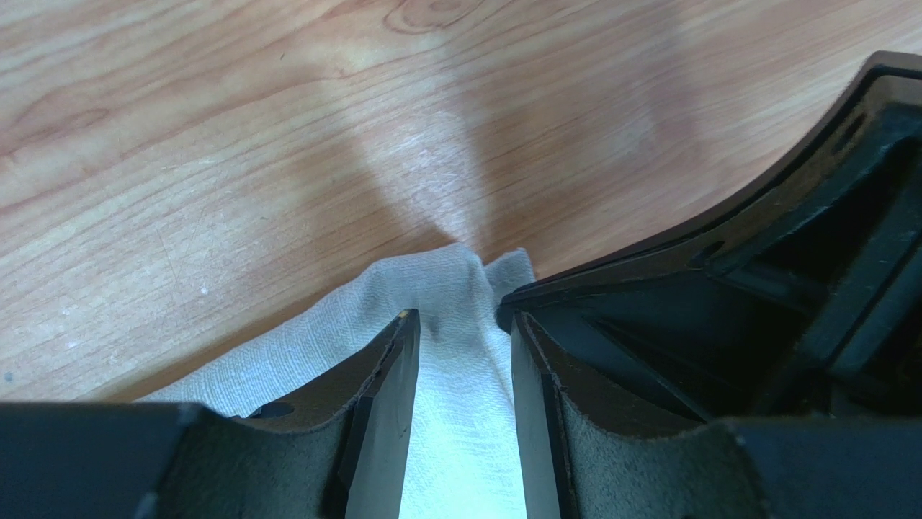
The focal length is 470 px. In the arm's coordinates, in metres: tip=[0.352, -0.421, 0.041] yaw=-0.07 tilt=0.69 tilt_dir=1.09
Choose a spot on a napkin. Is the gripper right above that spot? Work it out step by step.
Napkin: pixel (460, 411)
Going straight down, the gripper lands at: (451, 307)
Gap right in the picture ≈ 0.004 m
Gap up in the picture ≈ -0.042 m
Picture right, in the arm's axes = (cos(yaw), sin(yaw)) = (cos(-0.07), sin(-0.07)) = (0.998, -0.070)
Picture up, in the arm's axes = (-sin(yaw), cos(yaw)) = (0.070, 0.998)
Move = gap right × picture right + gap up × picture up = 0.004 × (0.998, -0.070) + (-0.042) × (0.070, 0.998) = (0.001, -0.042) m
Goal = tip + move = (0.352, -0.421) + (0.001, -0.042) = (0.353, -0.463) m
Distance to move = √(0.001² + (-0.042)²) = 0.042 m
Lined up (within 0.02 m)? 0.042 ≥ 0.02, so no
